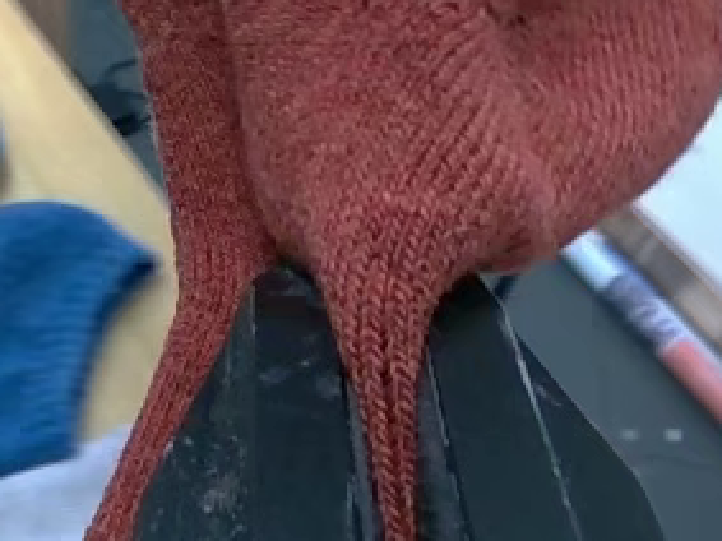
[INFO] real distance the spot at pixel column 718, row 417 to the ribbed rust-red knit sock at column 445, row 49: 1126 mm
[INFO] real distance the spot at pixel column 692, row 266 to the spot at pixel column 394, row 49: 1113 mm
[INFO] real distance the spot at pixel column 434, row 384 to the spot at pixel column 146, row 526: 22 mm
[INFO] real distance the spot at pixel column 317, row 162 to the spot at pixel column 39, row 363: 207 mm
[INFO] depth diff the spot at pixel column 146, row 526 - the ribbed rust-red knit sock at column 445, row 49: -23 mm
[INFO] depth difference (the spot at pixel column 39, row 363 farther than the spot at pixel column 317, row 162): 185 mm
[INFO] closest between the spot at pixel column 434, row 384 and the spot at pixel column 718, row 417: the spot at pixel column 434, row 384
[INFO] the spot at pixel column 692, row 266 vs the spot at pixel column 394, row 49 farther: the spot at pixel column 692, row 266
